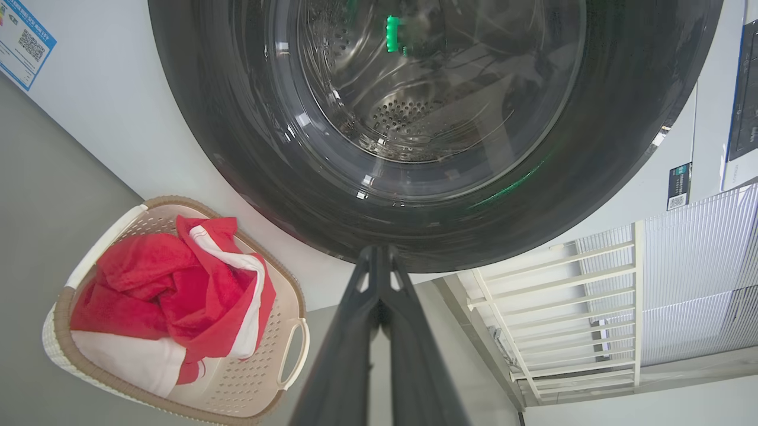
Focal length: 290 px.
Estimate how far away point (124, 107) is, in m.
0.33
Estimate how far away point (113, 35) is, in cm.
28.2
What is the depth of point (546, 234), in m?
0.32
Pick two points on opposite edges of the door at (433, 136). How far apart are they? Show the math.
Physical size: about 44.6 cm
Edge pixels: (195, 136), (655, 136)
Apparent size = 655 - 195 = 460 px
